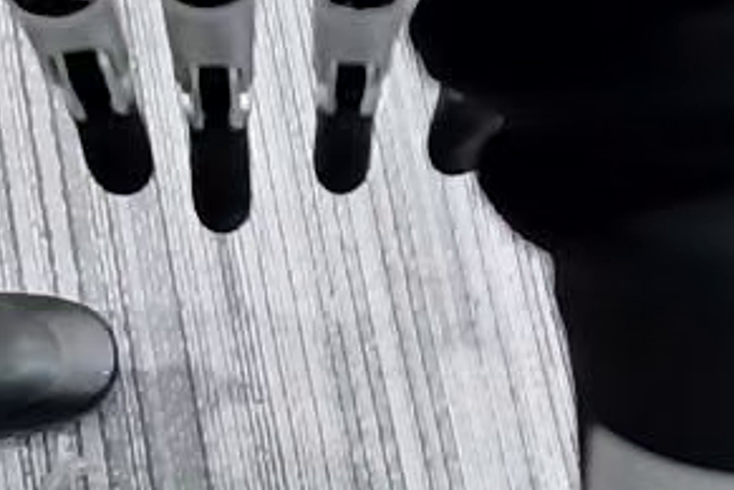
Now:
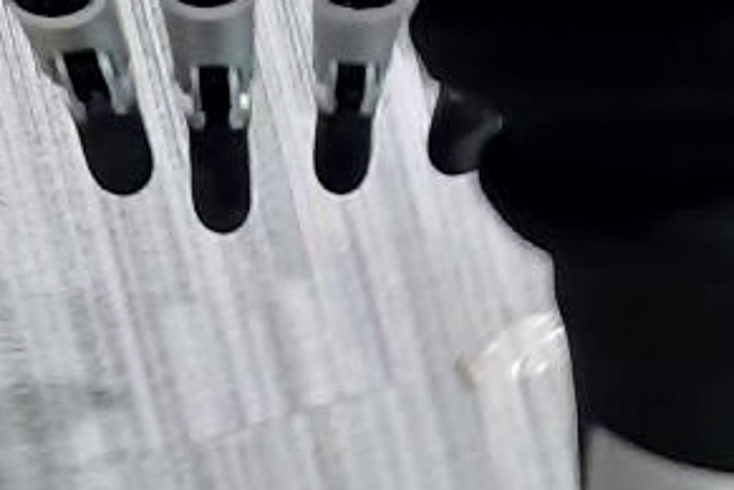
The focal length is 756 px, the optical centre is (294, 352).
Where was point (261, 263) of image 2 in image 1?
hidden
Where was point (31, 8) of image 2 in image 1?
on the gripper
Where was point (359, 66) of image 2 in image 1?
on the gripper
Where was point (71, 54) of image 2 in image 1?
on the gripper
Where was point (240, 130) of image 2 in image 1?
on the gripper
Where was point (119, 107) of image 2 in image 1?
on the gripper
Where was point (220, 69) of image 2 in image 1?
on the gripper
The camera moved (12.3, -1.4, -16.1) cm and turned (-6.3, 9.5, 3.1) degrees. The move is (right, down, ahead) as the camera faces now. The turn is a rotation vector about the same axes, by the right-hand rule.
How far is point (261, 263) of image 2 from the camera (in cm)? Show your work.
Same point in image 1: hidden, so can't triangulate
Depth ≈ 60.2 cm
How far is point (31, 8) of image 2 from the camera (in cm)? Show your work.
Same point in image 1: it moves with the camera, so can't triangulate
Depth ≈ 12.5 cm
